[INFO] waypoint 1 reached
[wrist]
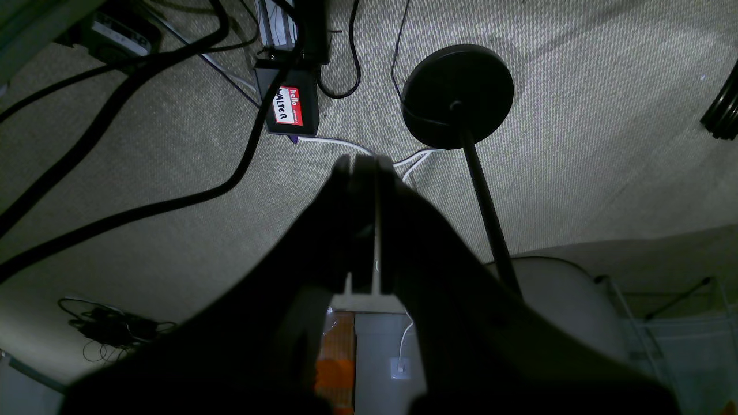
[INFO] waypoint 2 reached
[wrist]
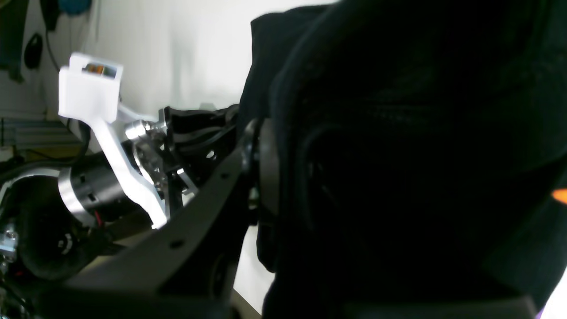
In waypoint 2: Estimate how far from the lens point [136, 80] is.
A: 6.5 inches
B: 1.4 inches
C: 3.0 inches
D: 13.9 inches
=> D
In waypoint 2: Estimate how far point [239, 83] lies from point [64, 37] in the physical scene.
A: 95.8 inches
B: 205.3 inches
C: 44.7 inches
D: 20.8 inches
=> D
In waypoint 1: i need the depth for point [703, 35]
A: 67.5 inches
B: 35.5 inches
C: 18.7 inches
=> C
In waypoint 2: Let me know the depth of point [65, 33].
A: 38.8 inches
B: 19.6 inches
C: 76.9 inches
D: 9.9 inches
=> B
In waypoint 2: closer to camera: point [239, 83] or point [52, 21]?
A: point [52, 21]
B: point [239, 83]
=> B
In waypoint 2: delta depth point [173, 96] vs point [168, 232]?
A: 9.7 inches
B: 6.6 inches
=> A
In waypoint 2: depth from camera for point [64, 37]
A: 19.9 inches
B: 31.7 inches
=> A
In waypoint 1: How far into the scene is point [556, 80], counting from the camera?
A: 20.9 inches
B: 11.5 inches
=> A
